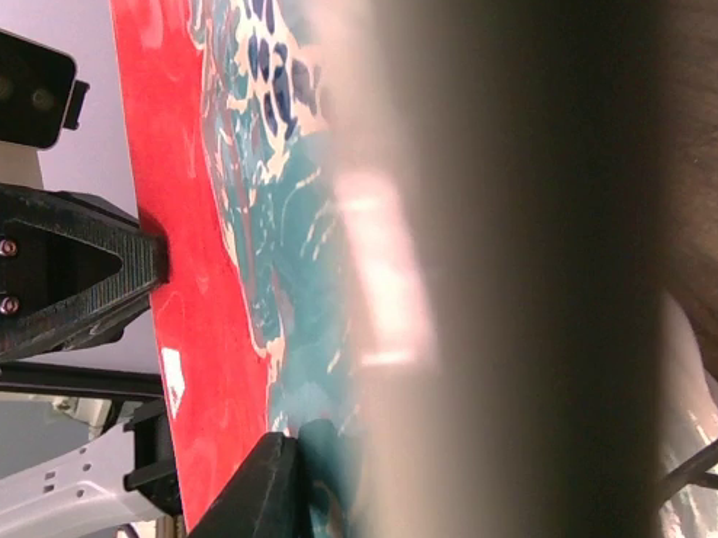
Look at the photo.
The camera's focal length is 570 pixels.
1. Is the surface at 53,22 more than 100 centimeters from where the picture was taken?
No.
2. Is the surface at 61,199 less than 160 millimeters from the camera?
No.
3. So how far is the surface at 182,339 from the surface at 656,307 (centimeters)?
20.8 centimeters.
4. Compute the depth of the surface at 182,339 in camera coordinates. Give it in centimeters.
18.2 centimeters.
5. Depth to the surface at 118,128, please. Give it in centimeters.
57.3 centimeters.
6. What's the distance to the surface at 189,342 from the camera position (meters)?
0.177 meters.
